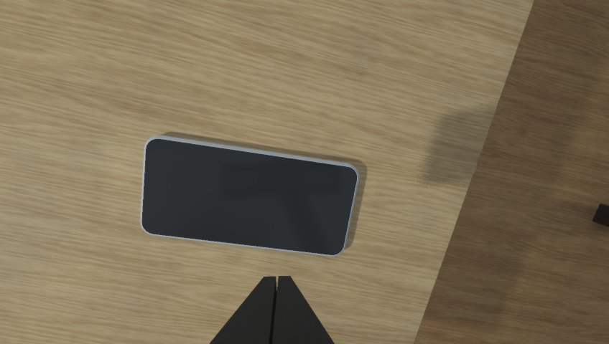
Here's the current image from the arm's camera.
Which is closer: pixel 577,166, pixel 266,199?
Pixel 266,199, by the look of it.
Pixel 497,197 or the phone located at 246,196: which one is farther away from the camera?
I think pixel 497,197.
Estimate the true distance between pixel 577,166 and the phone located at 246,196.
Roughly 1603 millimetres.
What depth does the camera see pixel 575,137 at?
About 1196 millimetres from the camera.
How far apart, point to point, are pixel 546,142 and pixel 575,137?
I'd say 128 millimetres.
